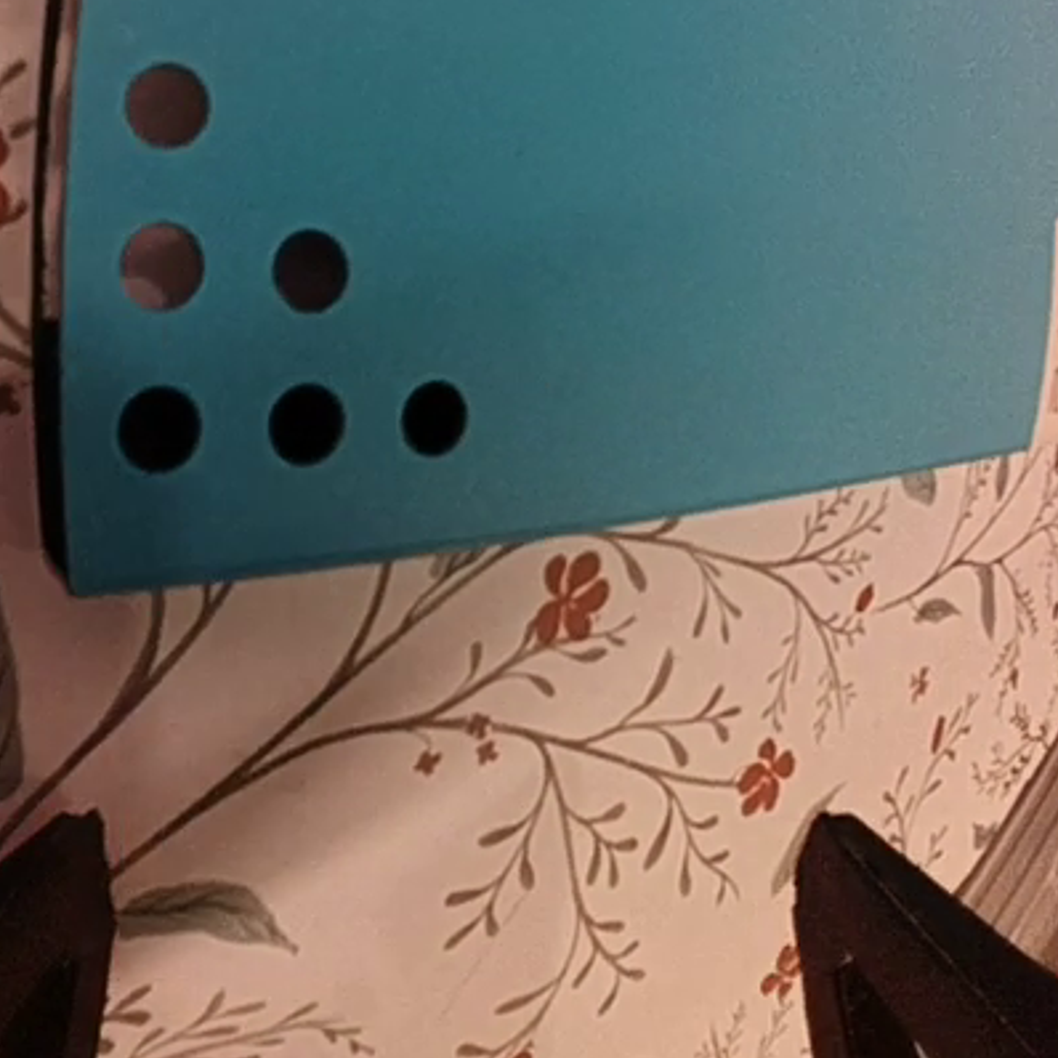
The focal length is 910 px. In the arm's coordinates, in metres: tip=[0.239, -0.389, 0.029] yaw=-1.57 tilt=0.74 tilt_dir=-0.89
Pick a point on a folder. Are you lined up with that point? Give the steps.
Folder: at (620, 160)
Going straight down, the gripper lands at: (341, 793)
Gap right in the image: about 0.024 m
Gap up in the image: about 0.082 m
Image right, in the arm's axes = (cos(yaw), sin(yaw)) = (cos(-1.57), sin(-1.57)) = (0.001, -1.000)
Image up, in the arm's axes = (-sin(yaw), cos(yaw)) = (1.000, 0.001)
Move = gap right * image right + gap up * image up = 0.024 * (0.001, -1.000) + 0.082 * (1.000, 0.001) = (0.082, -0.024) m
Target = tip + move = (0.239, -0.389) + (0.082, -0.024) = (0.321, -0.413) m
Distance to move = sqrt(0.082^2 + (-0.024)^2) = 0.085 m
Lined up (within 0.02 m)? 0.085 >= 0.02, so no
